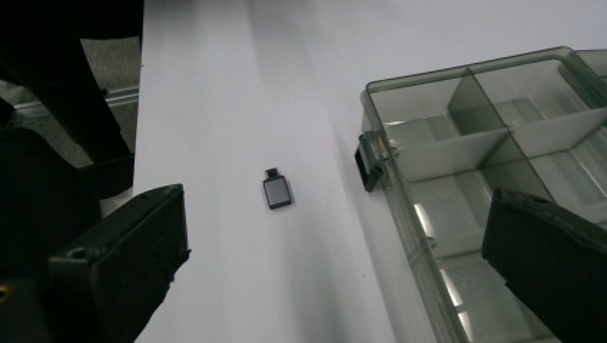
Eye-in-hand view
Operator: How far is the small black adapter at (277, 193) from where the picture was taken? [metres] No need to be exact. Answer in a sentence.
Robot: Relative to the camera, the small black adapter at (277, 193) sits at a depth of 0.19 metres.
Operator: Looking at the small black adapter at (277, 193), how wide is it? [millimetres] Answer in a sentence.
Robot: To fit around the small black adapter at (277, 193), the fingers should spread 16 millimetres.
